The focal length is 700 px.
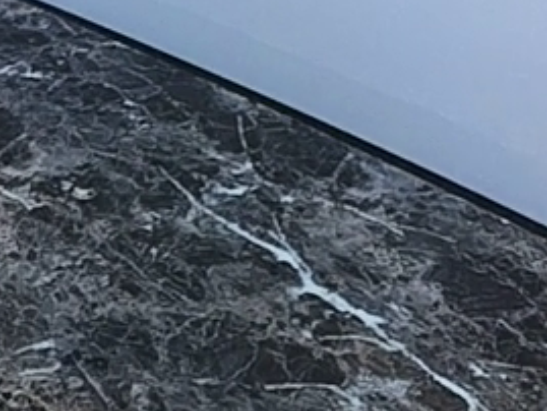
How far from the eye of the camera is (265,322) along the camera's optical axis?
1.364 feet

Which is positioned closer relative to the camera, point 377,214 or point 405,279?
point 405,279

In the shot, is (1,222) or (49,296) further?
(1,222)

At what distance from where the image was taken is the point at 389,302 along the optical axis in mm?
438

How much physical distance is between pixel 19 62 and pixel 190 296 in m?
0.30

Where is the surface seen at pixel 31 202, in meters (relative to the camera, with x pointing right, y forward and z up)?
(-0.167, 0.464, 0.002)

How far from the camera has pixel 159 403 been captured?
1.207 feet

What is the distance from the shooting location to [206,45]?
61.0cm

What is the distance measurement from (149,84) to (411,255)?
0.864ft

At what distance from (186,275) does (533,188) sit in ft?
0.90

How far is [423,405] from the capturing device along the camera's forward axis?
385 mm

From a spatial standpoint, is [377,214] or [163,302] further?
[377,214]

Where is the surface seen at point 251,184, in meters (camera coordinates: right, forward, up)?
(-0.016, 0.502, 0.015)

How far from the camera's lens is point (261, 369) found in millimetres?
392

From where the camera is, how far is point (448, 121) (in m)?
0.53

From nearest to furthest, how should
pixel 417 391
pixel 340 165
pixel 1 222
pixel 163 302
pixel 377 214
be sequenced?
pixel 417 391, pixel 163 302, pixel 1 222, pixel 377 214, pixel 340 165

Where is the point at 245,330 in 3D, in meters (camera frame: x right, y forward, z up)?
(-0.017, 0.410, -0.074)

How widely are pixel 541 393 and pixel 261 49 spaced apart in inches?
13.97

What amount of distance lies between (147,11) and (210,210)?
246 mm

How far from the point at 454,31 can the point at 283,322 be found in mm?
241

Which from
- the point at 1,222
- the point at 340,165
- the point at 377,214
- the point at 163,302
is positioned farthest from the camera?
the point at 340,165

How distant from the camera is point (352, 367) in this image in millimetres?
400

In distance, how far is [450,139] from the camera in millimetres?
533
